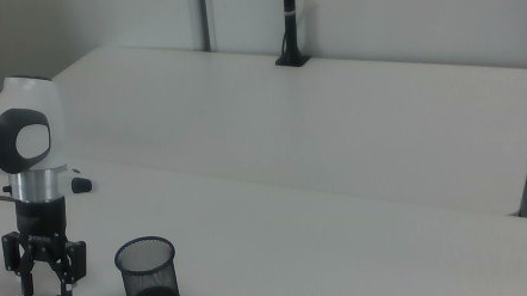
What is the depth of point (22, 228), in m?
1.091
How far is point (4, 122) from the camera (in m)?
0.955
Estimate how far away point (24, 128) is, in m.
0.971
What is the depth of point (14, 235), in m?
1.147
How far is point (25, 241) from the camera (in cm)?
112.8
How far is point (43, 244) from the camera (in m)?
1.113
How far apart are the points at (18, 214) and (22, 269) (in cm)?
10.4
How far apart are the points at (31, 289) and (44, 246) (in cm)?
10.4
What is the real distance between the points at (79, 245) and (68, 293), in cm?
8.2
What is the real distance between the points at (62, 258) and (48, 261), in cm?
3.0
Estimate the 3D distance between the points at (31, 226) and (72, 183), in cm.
8.8
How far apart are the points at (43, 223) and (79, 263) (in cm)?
8.2
